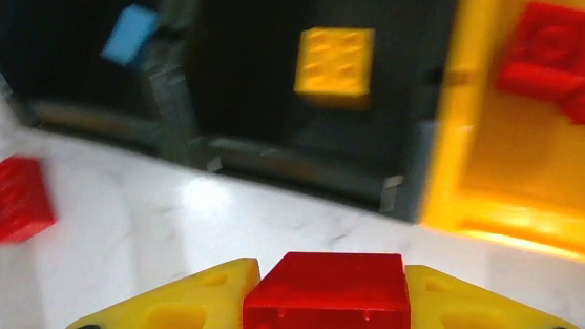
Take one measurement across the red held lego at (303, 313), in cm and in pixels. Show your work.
True size ≈ 2.8 cm
Edges: (242, 313), (410, 313)
Size in the image = 410 - 242 = 168 px
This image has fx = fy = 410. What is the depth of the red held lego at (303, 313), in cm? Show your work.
Distance from the camera = focal length × true size / size in the image = 410 × 2.8 / 168 = 6.8 cm
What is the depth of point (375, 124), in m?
0.231
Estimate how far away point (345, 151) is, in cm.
23.2
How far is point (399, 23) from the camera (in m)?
0.241
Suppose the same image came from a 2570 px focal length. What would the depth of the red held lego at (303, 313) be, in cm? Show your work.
Distance from the camera = focal length × true size / size in the image = 2570 × 2.8 / 168 = 42.8 cm
